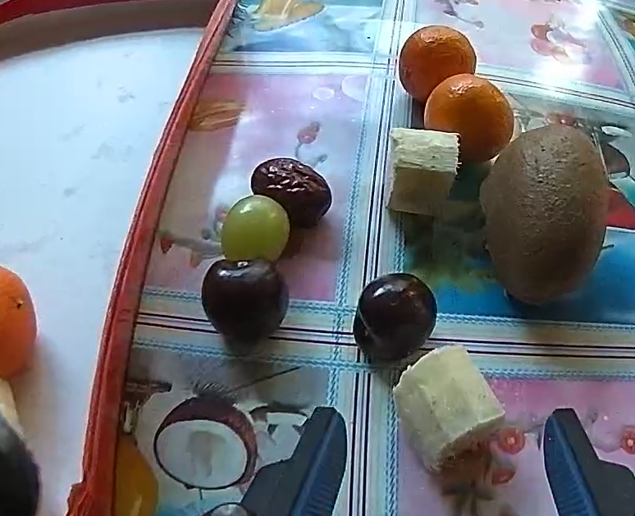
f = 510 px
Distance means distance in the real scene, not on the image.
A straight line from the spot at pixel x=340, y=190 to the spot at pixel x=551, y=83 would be 13 cm long.
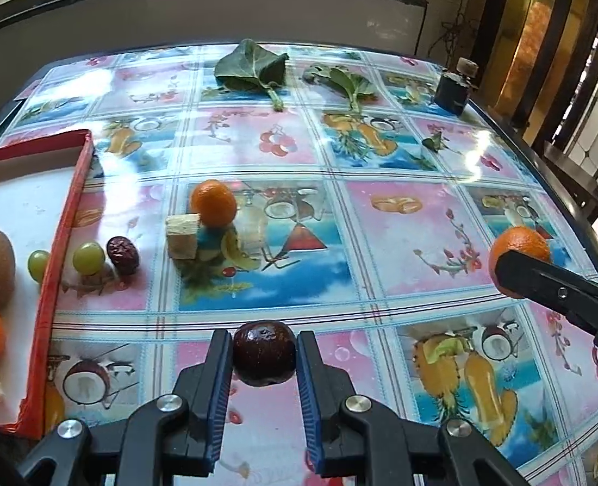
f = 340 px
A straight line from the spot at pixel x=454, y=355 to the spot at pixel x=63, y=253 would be 29 cm long.
